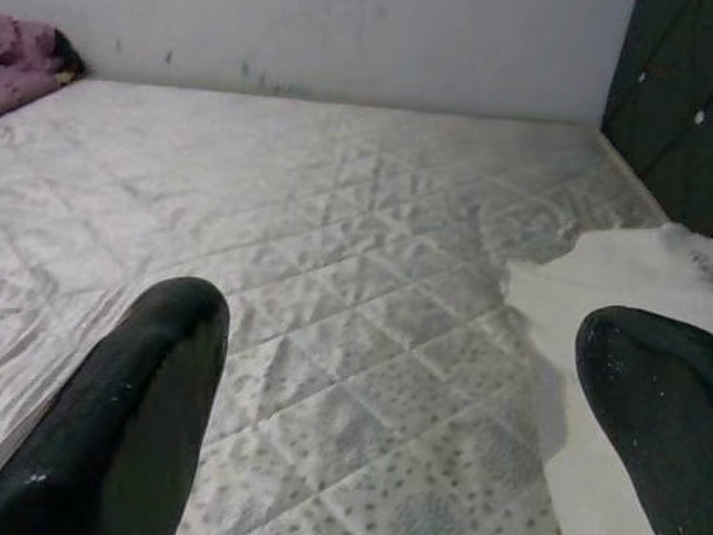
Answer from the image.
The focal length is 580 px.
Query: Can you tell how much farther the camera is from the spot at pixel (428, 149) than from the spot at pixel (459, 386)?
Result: 55.5 centimeters
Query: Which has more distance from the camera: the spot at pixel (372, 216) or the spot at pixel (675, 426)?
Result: The spot at pixel (372, 216)
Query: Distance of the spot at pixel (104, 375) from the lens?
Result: 6.9 centimeters
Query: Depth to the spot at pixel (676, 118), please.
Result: 95.1 centimeters
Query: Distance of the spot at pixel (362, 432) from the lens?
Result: 53.4 centimeters
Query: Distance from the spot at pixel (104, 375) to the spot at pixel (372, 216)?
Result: 83.8 centimeters
